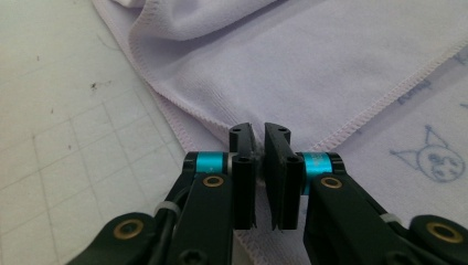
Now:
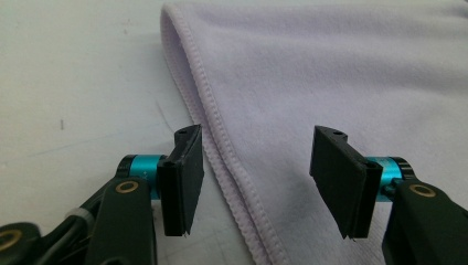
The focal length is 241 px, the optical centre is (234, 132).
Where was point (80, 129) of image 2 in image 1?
[49, 59]
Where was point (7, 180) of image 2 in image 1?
[11, 89]
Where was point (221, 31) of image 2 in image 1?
out of view
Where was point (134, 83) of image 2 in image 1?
[82, 29]
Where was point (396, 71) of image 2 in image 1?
out of view
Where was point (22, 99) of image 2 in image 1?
[14, 53]
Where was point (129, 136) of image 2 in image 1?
[81, 56]
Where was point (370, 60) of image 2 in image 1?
out of view
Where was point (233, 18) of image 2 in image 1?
out of view
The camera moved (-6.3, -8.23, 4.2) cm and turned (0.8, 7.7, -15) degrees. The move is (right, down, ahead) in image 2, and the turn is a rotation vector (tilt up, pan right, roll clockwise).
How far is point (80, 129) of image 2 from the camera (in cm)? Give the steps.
Same point in image 1: (49, 59)
Lens distortion: small
Without the rotation = (49, 59) rotated by (-0.8, -7.7, 15) degrees = (22, -1)
Shift in y = -1 - 129 = -130 px
Pixels from centre = -1 - 132 = -133 px
Depth = (focal length * move down - pixels from centre * move ahead) / shift = (241 * (-8.23) - (-133) * 4.2) / (-130) = (-1983.43 - (-558.6)) / (-130) = -1424.83 / (-130) = 11.0 cm
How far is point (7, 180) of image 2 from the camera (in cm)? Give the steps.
Same point in image 1: (11, 89)
Lens distortion: small
Without the rotation = (11, 89) rotated by (-0.8, -7.7, 15) degrees = (-34, 18)
Shift in y = 18 - 180 = -162 px
Pixels from centre = 18 - 132 = -114 px
Depth = (focal length * move down - pixels from centre * move ahead) / shift = (241 * (-8.23) - (-114) * 4.2) / (-162) = (-1983.43 - (-478.8)) / (-162) = -1504.63 / (-162) = 9.3 cm
